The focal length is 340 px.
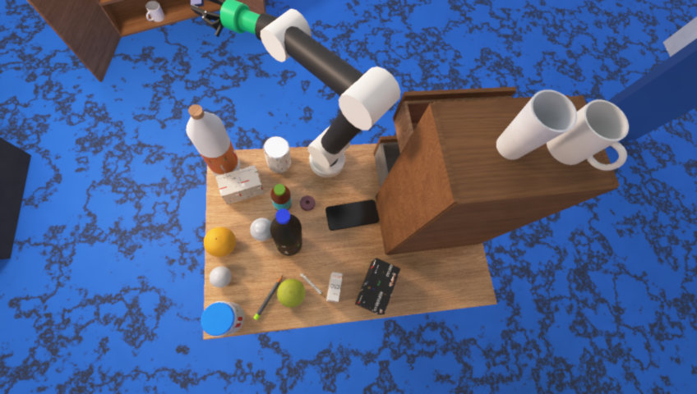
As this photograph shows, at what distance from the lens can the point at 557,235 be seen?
1959 millimetres

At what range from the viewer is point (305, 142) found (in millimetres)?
1966

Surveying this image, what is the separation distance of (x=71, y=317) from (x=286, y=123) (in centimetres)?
139.8

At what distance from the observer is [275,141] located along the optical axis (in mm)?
986

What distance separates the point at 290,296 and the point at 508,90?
0.75 metres

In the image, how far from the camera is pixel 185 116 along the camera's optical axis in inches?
75.96

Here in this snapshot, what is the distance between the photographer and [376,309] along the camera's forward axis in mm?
897

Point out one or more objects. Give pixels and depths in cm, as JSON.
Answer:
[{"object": "bottle", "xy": [212, 141], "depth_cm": 83.0}, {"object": "box", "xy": [334, 287], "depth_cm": 90.0}, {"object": "mug", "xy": [590, 141], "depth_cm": 53.0}, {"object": "marker", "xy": [267, 299], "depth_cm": 93.6}]

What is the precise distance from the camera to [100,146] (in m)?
1.82

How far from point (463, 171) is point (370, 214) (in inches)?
20.13

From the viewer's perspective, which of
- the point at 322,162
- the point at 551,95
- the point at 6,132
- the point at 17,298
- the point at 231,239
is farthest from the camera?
the point at 6,132

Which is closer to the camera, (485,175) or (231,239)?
(485,175)

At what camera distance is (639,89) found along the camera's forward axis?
1.64m

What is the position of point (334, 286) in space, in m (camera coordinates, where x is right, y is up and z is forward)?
(-0.036, -0.239, 0.901)

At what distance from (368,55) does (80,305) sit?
6.837 feet

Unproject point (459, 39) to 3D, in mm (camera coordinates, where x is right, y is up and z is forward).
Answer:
(769, 1095, 2361)

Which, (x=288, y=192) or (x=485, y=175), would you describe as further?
(x=288, y=192)

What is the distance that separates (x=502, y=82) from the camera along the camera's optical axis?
2283 millimetres
